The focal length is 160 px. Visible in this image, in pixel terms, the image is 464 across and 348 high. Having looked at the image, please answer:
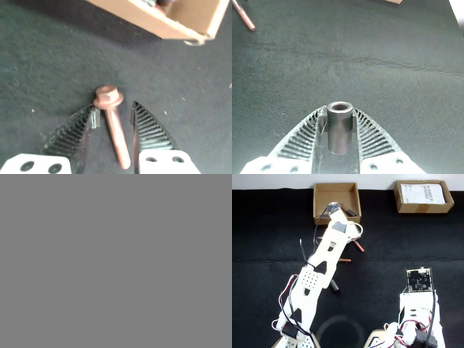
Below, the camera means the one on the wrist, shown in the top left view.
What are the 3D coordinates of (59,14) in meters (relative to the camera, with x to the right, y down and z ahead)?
(-0.037, -0.049, 0.117)

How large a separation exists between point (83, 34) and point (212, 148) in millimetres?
186

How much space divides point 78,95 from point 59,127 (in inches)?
1.49

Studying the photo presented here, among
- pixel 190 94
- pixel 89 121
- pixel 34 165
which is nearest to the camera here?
pixel 34 165

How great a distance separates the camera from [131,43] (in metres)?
0.14

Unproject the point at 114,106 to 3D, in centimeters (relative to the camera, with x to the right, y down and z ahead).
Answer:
(0.1, 1.7, 12.7)

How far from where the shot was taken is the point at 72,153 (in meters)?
0.08

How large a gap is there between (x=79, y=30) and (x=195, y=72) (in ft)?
0.38

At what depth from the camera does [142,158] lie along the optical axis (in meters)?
0.07

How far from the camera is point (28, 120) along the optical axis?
124 mm

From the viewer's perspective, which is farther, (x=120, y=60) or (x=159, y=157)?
(x=120, y=60)

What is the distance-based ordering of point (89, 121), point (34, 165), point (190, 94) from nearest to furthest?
point (34, 165) < point (89, 121) < point (190, 94)

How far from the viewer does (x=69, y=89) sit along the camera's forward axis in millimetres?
128

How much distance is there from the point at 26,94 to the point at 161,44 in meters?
0.12

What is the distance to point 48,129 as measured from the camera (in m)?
0.13

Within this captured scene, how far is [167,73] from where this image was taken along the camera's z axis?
15.1 cm

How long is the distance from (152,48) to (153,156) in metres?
0.09

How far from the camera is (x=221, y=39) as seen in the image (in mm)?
162

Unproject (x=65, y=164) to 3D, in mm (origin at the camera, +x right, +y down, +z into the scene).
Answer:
(-21, 35, 72)

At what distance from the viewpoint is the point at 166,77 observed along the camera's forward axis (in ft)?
0.50

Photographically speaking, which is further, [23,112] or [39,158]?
[23,112]

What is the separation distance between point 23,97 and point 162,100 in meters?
0.12

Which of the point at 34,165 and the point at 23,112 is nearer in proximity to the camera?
the point at 34,165
